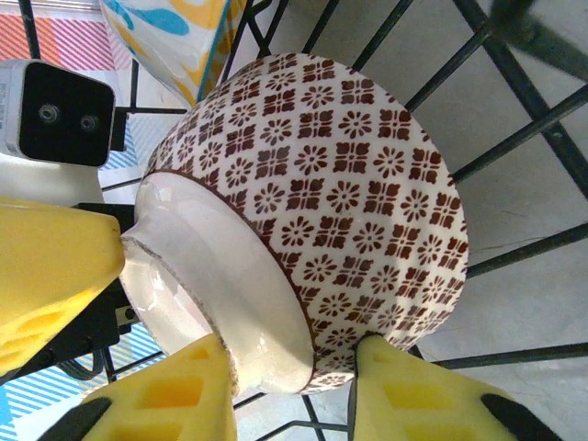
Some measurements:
The camera sees the brown-flowered ceramic bowl at x=349, y=202 at a depth of 82 mm.
The surface at x=438, y=67 is at a depth of 123 mm.
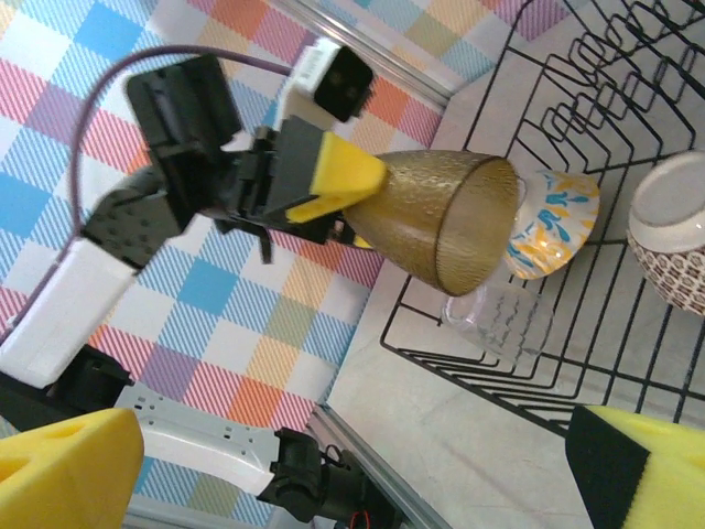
The camera sees the surface at x=663, y=193 at a depth of 271 mm.
The blue-and-yellow bowl at x=551, y=226 is at a depth of 393 mm.
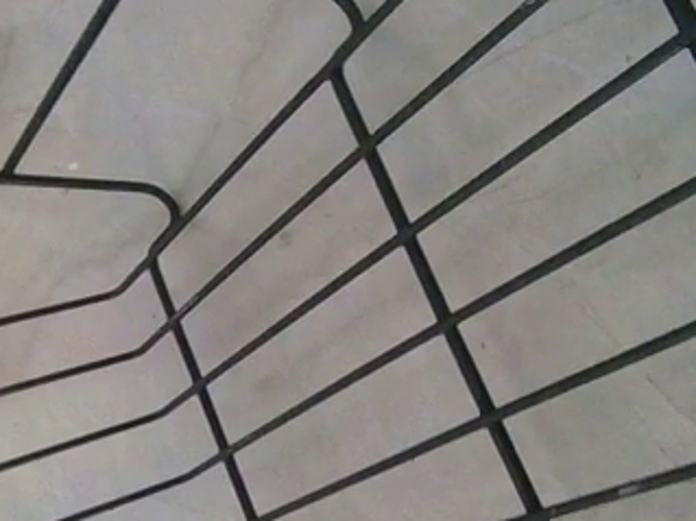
The camera sees the surface at x=221, y=417 at a depth of 322 mm.
The surface at x=468, y=155 is at a depth of 237 mm.
